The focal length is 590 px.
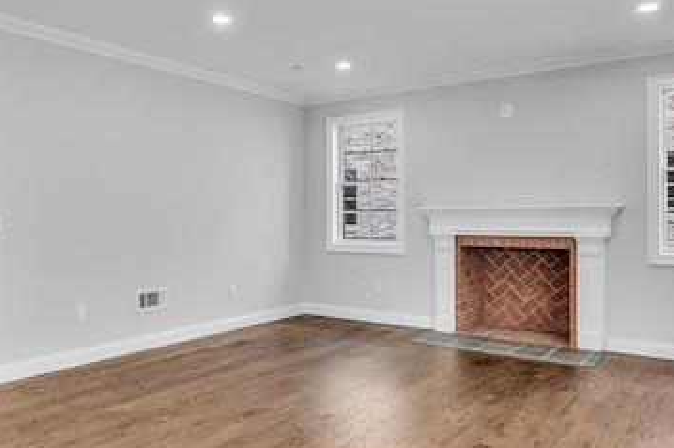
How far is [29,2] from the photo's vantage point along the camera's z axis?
3955 millimetres

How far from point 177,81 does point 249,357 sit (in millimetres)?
2684

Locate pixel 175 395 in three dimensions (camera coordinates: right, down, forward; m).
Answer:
(-1.10, 1.16, 4.06)

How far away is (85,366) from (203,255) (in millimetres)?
1582

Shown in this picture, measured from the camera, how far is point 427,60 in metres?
5.49

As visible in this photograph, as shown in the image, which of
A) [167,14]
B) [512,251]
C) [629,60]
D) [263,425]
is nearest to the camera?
[263,425]

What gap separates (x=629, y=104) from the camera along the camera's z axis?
5181mm

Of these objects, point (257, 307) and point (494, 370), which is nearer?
point (494, 370)

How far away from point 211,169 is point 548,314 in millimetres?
3711

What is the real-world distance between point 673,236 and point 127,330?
4.79 metres

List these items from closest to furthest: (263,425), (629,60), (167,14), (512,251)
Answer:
(263,425) < (167,14) < (629,60) < (512,251)

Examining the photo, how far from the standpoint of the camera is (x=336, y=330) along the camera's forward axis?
6.29 meters

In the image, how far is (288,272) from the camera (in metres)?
7.08

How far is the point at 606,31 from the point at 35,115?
4.50 meters

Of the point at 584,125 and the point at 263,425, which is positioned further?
the point at 584,125

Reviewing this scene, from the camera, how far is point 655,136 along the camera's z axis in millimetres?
5068

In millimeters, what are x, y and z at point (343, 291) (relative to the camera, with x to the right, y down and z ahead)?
(75, 793, 6991)

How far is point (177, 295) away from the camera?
223 inches

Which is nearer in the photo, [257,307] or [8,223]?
[8,223]

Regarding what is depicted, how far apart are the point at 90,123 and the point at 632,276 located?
15.8 feet

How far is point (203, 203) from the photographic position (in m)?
5.94

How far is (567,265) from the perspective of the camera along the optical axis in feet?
19.0

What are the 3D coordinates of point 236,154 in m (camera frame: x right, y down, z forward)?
(-1.08, -0.76, 6.31)
